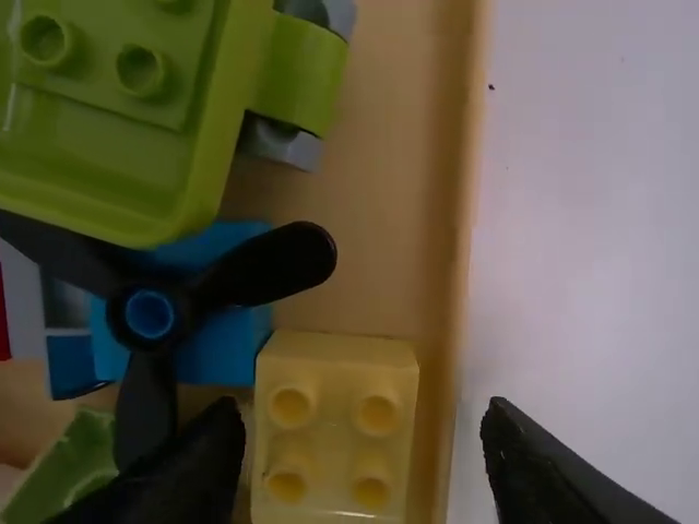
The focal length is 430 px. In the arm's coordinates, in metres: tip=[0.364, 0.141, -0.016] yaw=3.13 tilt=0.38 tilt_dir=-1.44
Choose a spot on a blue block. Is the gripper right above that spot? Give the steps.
Blue block: at (224, 347)
Going straight down, the gripper lands at: (361, 420)
Offset right in the image: about -0.026 m
Offset up in the image: about 0.020 m
Image right, in the arm's axes = (cos(yaw), sin(yaw)) = (cos(3.13), sin(3.13)) = (-1.000, 0.012)
Image up, in the arm's axes = (-sin(yaw), cos(yaw)) = (-0.012, -1.000)
Move = offset right * image right + offset up * image up = -0.026 * (-1.000, 0.012) + 0.020 * (-0.012, -1.000) = (0.026, -0.020) m
Goal = tip + move = (0.364, 0.141) + (0.026, -0.020) = (0.390, 0.121) m
Length of the move = sqrt(0.026^2 + (-0.020)^2) = 0.033 m
Lined up (within 0.02 m)? 0.033 >= 0.02, so no
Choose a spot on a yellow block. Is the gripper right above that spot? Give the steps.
Yellow block: at (335, 427)
Going straight down, the gripper lands at: (361, 420)
Offset right in the image: about -0.004 m
Offset up in the image: about 0.004 m
Image right, in the arm's axes = (cos(yaw), sin(yaw)) = (cos(3.13), sin(3.13)) = (-1.000, 0.012)
Image up, in the arm's axes = (-sin(yaw), cos(yaw)) = (-0.012, -1.000)
Move = offset right * image right + offset up * image up = -0.004 * (-1.000, 0.012) + 0.004 * (-0.012, -1.000) = (0.004, -0.004) m
Goal = tip + move = (0.364, 0.141) + (0.004, -0.004) = (0.368, 0.137) m
Length of the move = sqrt(0.004^2 + (-0.004)^2) = 0.006 m
Lined up (within 0.02 m)? 0.006 < 0.02, so yes
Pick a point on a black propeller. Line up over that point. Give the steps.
Black propeller: at (263, 265)
Going straight down, the gripper lands at: (361, 420)
Offset right in the image: about -0.016 m
Offset up in the image: about 0.036 m
Image right, in the arm's axes = (cos(yaw), sin(yaw)) = (cos(3.13), sin(3.13)) = (-1.000, 0.012)
Image up, in the arm's axes = (-sin(yaw), cos(yaw)) = (-0.012, -1.000)
Move = offset right * image right + offset up * image up = -0.016 * (-1.000, 0.012) + 0.036 * (-0.012, -1.000) = (0.016, -0.036) m
Goal = tip + move = (0.364, 0.141) + (0.016, -0.036) = (0.380, 0.105) m
Length of the move = sqrt(0.016^2 + (-0.036)^2) = 0.039 m
Lined up before moving (within 0.02 m)? 0.039 >= 0.02, so no
